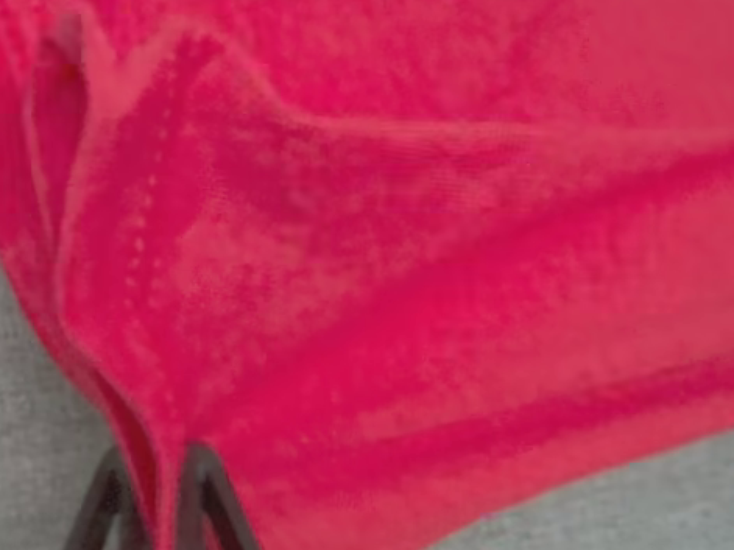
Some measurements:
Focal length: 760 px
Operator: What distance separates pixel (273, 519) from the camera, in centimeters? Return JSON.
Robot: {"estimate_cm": 11.1}
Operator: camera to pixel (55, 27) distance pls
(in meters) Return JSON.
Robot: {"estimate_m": 0.111}
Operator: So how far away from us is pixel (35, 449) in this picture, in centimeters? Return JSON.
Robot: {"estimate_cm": 9.9}
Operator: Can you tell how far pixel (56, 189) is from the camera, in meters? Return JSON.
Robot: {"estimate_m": 0.104}
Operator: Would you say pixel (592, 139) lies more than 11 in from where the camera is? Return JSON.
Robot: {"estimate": false}
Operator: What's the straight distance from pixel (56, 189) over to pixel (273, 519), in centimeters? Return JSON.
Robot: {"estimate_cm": 5.8}
